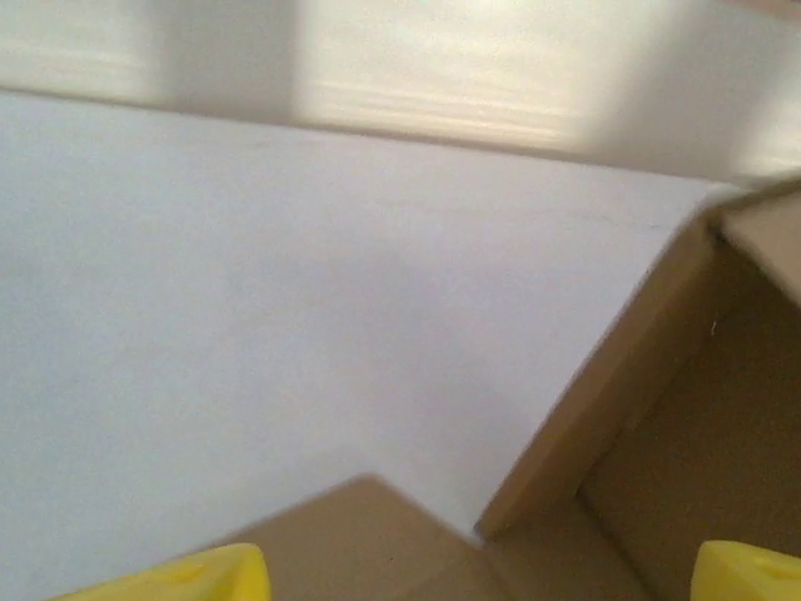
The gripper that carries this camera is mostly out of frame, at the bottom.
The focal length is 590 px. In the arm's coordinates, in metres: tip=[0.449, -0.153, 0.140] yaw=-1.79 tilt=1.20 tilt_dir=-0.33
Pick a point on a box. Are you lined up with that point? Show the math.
Box: pixel (758, 404)
Spot straight below the gripper: below the image
Error right in the image ≈ 0.088 m
Error up in the image ≈ 0.065 m
Image right, in the arm's axes = (cos(yaw), sin(yaw)) = (cos(-1.79), sin(-1.79)) = (-0.217, -0.976)
Image up, in the arm's axes = (-sin(yaw), cos(yaw)) = (0.976, -0.217)
Move = error right × image right + error up × image up = 0.088 × (-0.217, -0.976) + 0.065 × (0.976, -0.217) = (0.044, -0.100) m
Target = tip + move = (0.449, -0.153) + (0.044, -0.100) = (0.493, -0.253) m
Length of the move = √(0.044² + (-0.100)²) = 0.109 m
Lined up (within 0.02 m)? 0.109 ≥ 0.02, so no
